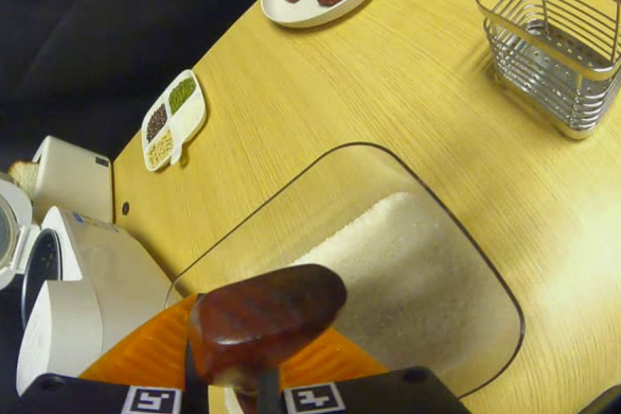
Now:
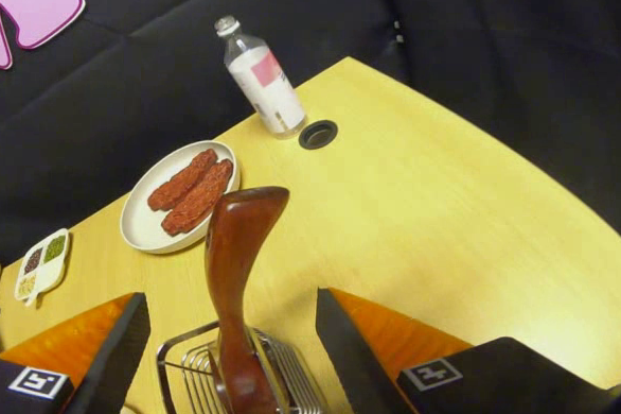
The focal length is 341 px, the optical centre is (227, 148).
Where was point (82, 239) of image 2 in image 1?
[212, 68]
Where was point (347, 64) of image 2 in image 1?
out of view
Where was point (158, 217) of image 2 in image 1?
[302, 3]
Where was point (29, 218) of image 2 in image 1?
[129, 95]
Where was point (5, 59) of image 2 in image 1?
out of view
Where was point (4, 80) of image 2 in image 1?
out of view
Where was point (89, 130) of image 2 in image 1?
out of view
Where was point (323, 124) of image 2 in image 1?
out of view
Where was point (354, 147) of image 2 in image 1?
out of view
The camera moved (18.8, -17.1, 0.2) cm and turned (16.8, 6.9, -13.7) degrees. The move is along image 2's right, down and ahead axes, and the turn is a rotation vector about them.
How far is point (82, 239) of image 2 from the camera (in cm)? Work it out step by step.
In image 1: (212, 68)
Lens distortion: too large to triangulate
Depth ≈ 54.6 cm
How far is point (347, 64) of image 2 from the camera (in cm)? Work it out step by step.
In image 1: out of view, so can't triangulate
Depth ≈ 52.5 cm
